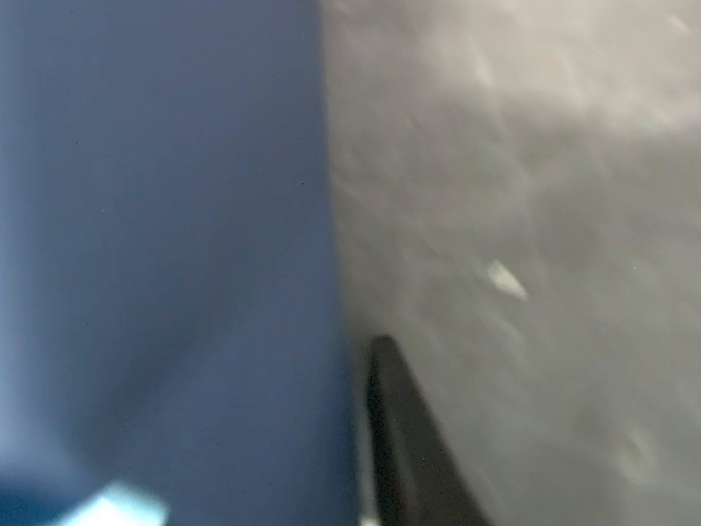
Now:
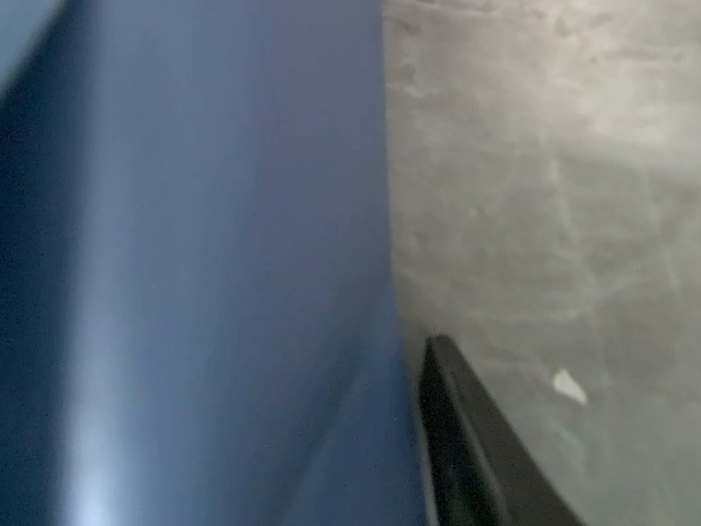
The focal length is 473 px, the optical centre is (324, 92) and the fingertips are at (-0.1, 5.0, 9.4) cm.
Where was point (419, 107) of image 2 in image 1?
[348, 21]
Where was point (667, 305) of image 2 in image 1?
[595, 190]
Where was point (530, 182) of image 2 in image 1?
[460, 85]
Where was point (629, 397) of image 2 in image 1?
[563, 282]
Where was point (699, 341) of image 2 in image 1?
[626, 221]
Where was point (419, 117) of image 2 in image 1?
[350, 31]
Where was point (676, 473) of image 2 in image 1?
[607, 349]
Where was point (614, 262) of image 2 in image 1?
[544, 154]
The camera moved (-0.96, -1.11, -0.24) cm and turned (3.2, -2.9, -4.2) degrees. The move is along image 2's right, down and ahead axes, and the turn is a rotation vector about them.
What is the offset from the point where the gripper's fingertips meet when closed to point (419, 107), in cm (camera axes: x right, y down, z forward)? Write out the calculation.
In image 1: (348, 21)
Lens distortion: small, but non-square pixels can throw off triangulation
Depth: about 10.3 cm
Right of the camera = (x - centre x) * depth / focal length = (419 - 324) * 10.3 / 473 = 2.1 cm
Down from the camera = (y - centre y) * depth / focal length = (107 - 92) * 10.3 / 473 = 0.3 cm
Offset = (right, down, depth) - fingertips = (2.1, 0.3, 10.3) - (-0.1, 5.0, 9.4) = (2.2, -4.7, 0.9) cm
Would the fingertips close on that exact spot? no
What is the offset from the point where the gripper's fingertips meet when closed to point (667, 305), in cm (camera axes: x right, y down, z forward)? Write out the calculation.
In image 1: (595, 190)
Lens distortion: small
Corrected for the turn = (595, 190) rotated by (-3.2, 2.9, 4.2) degrees = (623, 243)
Disparity in y = 243 - 305 = -62 px
Pixels from centre = 243 - 92 = 151 px
Depth = (focal length * move down - pixels from centre * move ahead) / disparity = (473 * (-1.11) - 151 * (-0.24)) / (-62) = (-525.03 - (-36.24)) / (-62) = -488.79 / (-62) = 7.9 cm
Right of the camera: about 5.7 cm
Down from the camera: about 3.4 cm
Offset = (right, down, depth) - fingertips = (5.7, 3.4, 7.9) - (-0.1, 5.0, 9.4) = (5.8, -1.6, -1.5) cm
Would the fingertips close on that exact spot? no
